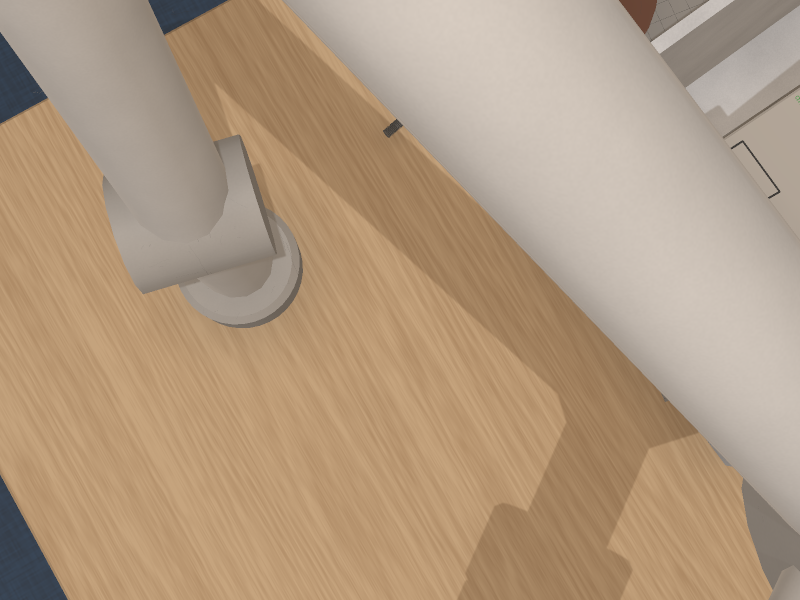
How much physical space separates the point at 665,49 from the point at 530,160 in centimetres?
24.9

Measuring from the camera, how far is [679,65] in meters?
0.470

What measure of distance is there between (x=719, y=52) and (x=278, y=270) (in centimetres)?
27.0

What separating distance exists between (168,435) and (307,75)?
9.07 inches

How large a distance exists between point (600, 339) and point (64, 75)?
388 mm

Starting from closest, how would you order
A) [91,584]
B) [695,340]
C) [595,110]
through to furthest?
[595,110] → [695,340] → [91,584]

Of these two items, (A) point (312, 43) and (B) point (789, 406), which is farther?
(A) point (312, 43)

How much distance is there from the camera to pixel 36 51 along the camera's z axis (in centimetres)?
27.0

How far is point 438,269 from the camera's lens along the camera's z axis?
23.43 inches

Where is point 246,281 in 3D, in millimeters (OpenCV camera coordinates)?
(-79, -10, 514)

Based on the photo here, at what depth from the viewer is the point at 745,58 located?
2.005 feet

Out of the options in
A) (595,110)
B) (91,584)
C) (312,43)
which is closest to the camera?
(595,110)

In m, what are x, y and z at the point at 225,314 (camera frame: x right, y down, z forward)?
(-0.097, 0.008, 0.554)

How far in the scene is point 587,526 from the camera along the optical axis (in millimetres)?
581

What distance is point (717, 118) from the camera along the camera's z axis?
60.7 centimetres

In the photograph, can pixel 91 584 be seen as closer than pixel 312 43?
Yes

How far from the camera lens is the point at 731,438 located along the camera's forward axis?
20.4 cm

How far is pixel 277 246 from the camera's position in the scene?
0.559m

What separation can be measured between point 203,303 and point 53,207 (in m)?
0.119

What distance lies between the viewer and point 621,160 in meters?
0.162

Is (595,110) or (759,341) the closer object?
(595,110)

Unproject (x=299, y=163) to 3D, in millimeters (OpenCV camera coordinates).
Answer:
(-60, -82, 600)
